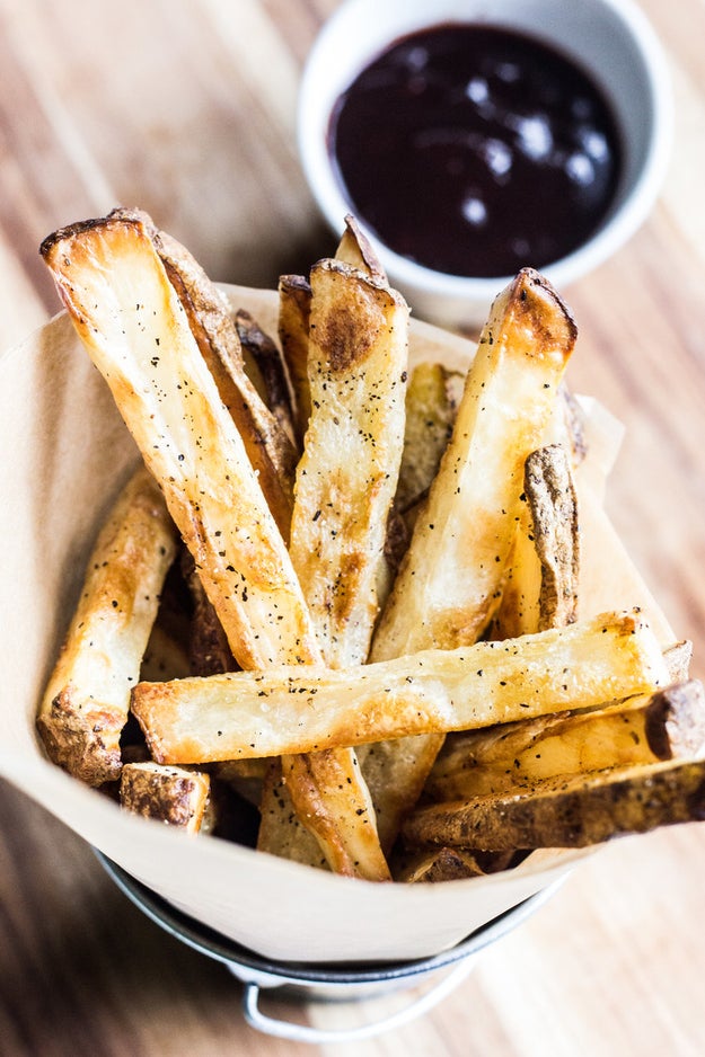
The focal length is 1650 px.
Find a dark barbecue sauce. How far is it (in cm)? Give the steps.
Location: (475, 151)
Edges: (331, 120), (617, 180)
Apparent size = √((617 - 331)² + (180 - 120)²) = 292 px
Real size ≈ 5.7 cm
Depth = focal length · real size / apparent size = 1650 · 5.7 / 292 = 32.2 cm
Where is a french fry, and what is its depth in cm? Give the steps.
Location: (192, 461)
Edges: (93, 222), (341, 867)
Apparent size = √((341 - 93)² + (867 - 222)²) = 691 px
Real size ≈ 10.2 cm
Depth = focal length · real size / apparent size = 1650 · 10.2 / 691 = 24.4 cm
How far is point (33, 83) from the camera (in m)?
0.348
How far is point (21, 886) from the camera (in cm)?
30.9
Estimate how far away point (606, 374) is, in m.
0.349
